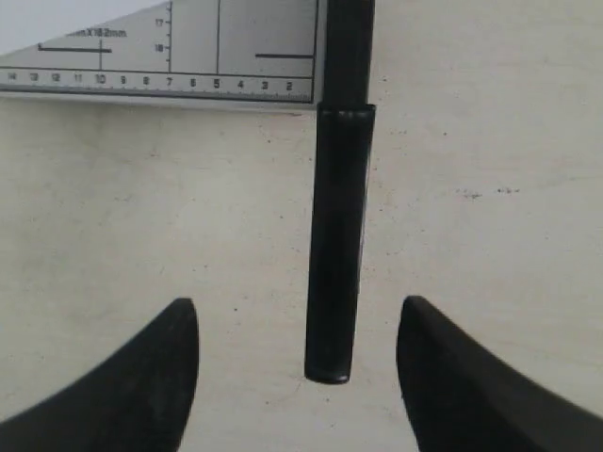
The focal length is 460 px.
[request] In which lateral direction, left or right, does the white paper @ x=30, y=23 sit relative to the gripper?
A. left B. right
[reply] A
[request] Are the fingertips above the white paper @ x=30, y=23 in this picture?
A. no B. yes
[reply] A
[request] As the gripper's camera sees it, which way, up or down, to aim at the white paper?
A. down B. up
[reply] B
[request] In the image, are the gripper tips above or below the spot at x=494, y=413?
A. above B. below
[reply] A
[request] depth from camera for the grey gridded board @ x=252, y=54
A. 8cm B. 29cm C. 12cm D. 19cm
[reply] D
